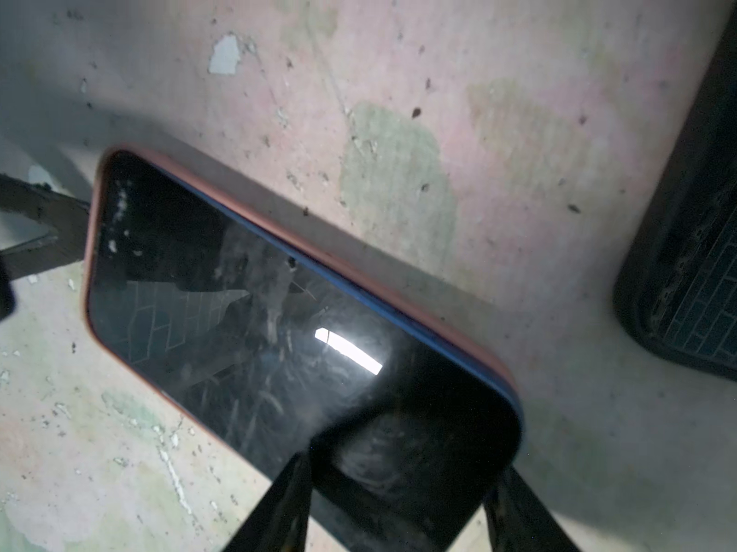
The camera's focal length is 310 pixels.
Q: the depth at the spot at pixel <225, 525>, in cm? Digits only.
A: 13.9
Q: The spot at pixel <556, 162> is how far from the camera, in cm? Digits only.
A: 7.4
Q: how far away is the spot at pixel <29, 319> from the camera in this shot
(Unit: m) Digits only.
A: 0.156
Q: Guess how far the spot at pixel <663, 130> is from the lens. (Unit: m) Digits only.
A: 0.066
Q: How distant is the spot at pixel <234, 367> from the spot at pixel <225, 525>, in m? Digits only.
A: 0.089
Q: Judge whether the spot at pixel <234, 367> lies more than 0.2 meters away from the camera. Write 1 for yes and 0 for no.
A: 0
